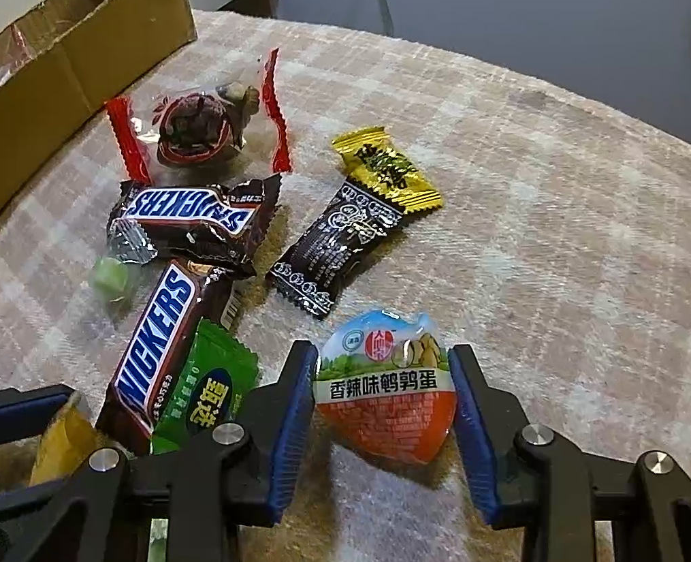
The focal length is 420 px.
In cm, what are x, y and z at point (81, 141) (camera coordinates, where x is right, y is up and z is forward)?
(-16.5, 8.2, 21.2)

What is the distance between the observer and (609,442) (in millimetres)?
112

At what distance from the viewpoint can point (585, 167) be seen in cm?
16.7

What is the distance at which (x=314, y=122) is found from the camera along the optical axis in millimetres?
195

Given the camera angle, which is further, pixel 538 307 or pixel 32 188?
pixel 32 188

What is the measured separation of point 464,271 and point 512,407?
0.07 metres

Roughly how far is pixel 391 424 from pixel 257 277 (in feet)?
0.26

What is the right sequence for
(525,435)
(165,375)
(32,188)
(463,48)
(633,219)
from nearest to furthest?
(525,435) → (165,375) → (633,219) → (32,188) → (463,48)

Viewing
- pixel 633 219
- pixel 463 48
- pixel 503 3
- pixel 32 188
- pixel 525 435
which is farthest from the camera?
pixel 463 48

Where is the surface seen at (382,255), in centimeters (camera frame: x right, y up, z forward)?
(1.4, 0.9, 15.6)

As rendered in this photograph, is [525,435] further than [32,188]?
No

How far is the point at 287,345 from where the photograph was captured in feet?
0.47

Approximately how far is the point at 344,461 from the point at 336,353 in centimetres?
3.6

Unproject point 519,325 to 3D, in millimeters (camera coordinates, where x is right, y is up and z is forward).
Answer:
(60, -16, 137)

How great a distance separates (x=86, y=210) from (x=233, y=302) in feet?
0.36

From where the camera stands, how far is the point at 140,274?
0.516 feet

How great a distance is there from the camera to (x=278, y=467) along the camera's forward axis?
77mm

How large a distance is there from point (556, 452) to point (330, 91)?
0.649 feet

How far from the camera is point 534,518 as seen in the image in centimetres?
6.2

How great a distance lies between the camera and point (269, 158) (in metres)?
0.18

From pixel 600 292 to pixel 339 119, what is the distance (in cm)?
14.2

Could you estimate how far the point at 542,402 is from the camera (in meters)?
0.12
